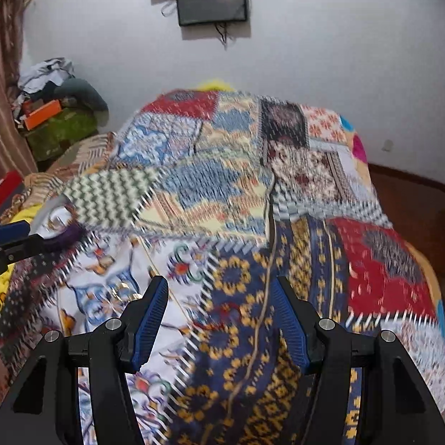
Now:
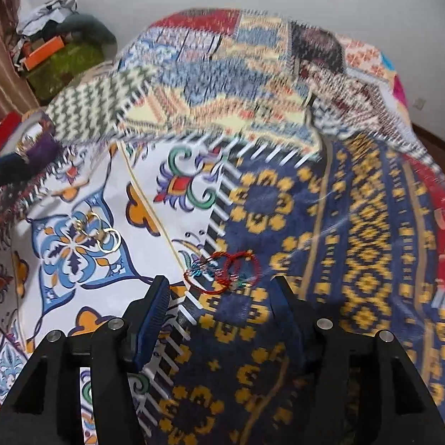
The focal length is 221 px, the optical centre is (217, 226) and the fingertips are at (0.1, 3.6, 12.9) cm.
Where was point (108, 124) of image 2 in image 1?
[126, 220]
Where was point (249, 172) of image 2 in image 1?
[224, 258]
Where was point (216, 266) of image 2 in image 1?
[207, 316]
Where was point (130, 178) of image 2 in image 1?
[150, 264]
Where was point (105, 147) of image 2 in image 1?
[127, 238]
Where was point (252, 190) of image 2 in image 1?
[226, 269]
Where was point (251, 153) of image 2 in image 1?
[225, 246]
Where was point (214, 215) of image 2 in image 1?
[204, 286]
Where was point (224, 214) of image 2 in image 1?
[210, 285]
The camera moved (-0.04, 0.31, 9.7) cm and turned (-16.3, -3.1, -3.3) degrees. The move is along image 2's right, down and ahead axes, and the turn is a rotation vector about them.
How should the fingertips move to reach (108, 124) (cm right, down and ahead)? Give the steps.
In image 1: (126, 220)
Lens distortion: too large to triangulate
Estimated depth ≈ 17.6 cm
Right of the camera ≈ -10.4 cm
Down from the camera ≈ -9.7 cm
From the fingertips = (right, down, depth) − fingertips = (-10.4, -9.7, 17.6) − (0.1, 3.6, 12.9) = (-10.5, -13.3, 4.7) cm
Would closing now pinch that exact spot? no
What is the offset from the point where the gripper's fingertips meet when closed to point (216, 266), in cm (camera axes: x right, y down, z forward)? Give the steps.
In image 1: (207, 316)
Lens distortion: too large to triangulate
Estimated depth ≈ 13.3 cm
Right of the camera = (x − centre x) × depth ÷ focal length = (216 − 217) × 13.3 ÷ 221 = -0.1 cm
Down from the camera = (y − centre y) × depth ÷ focal length = (266 − 226) × 13.3 ÷ 221 = 2.4 cm
From the fingertips = (right, down, depth) − fingertips = (-0.1, 2.4, 13.3) − (0.1, 3.6, 12.9) = (-0.2, -1.2, 0.4) cm
Would closing now pinch that exact spot? maybe
